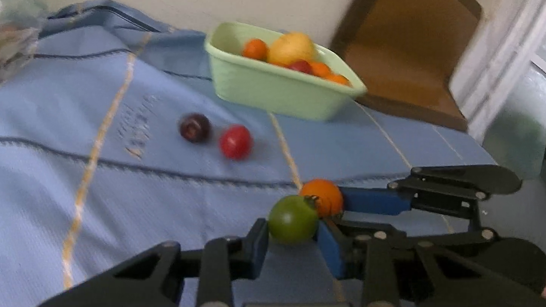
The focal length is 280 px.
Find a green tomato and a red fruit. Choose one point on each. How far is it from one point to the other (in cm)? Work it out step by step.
Green tomato: pixel (293, 217), depth ≈ 15.4 cm
Red fruit: pixel (234, 142), depth ≈ 20.7 cm
Difference in the image plane ≈ 6.3 cm
Depth difference = 20.7 - 15.4 = 5.3 cm
Straight-line distance = sqrt(difference in the image plane^2 + depth difference^2) = sqrt(6.3^2 + 5.3^2) = 8.2 cm
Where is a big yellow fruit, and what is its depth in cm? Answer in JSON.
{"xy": [293, 47], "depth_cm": 34.0}
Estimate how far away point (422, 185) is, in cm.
18.5
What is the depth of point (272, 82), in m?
0.26
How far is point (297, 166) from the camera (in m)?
0.24
